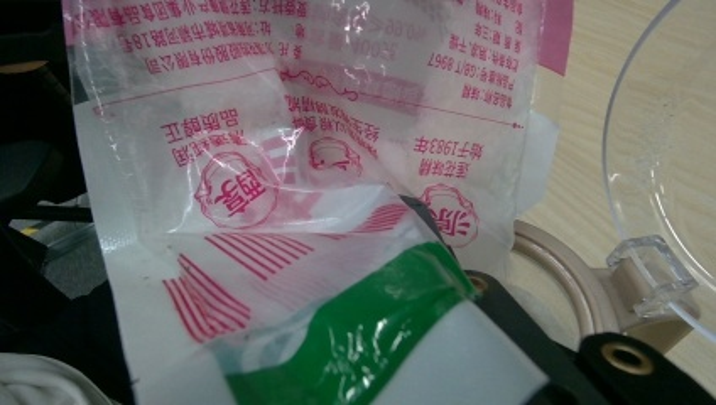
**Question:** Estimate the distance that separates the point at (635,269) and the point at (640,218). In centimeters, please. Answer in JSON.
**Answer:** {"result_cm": 1.5}

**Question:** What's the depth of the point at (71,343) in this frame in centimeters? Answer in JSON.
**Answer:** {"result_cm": 36.5}

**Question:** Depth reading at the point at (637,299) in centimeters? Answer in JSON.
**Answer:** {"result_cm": 10.8}

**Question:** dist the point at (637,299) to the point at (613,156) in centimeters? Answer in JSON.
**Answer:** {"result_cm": 4.3}

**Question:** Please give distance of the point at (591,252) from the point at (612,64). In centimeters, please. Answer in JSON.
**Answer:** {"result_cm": 18.4}

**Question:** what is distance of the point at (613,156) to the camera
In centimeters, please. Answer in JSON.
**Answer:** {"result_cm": 10.6}

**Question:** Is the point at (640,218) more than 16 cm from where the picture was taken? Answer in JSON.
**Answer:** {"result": false}

